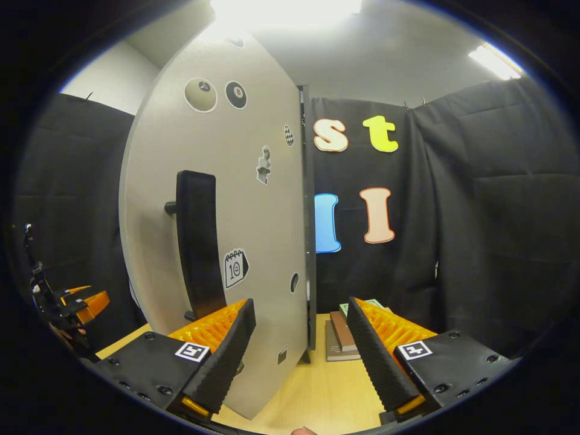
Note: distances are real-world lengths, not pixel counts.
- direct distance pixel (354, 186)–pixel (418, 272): 0.546m
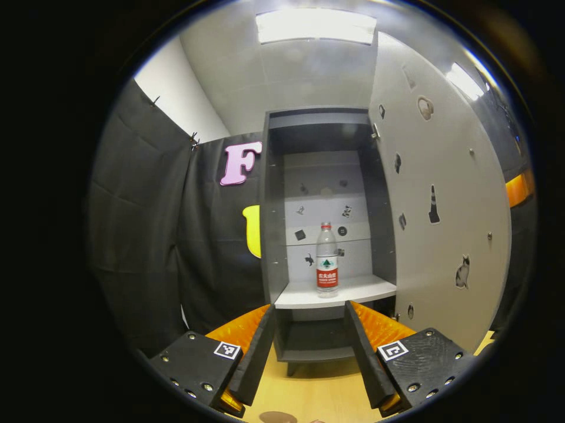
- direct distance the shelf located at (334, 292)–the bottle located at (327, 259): 0.122m
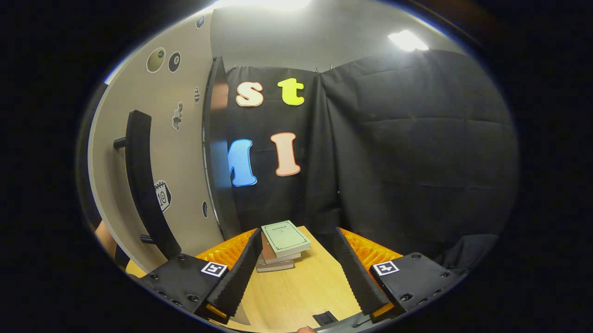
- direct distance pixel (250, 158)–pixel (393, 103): 0.848m
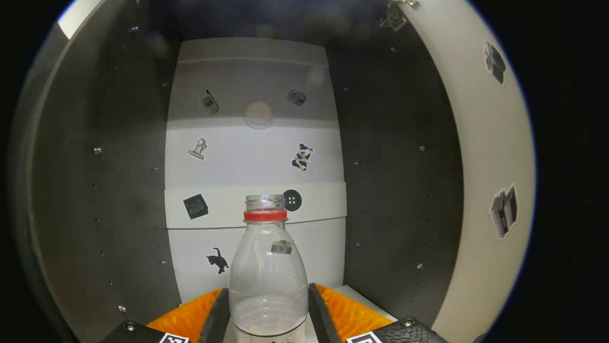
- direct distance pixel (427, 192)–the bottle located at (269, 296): 0.219m
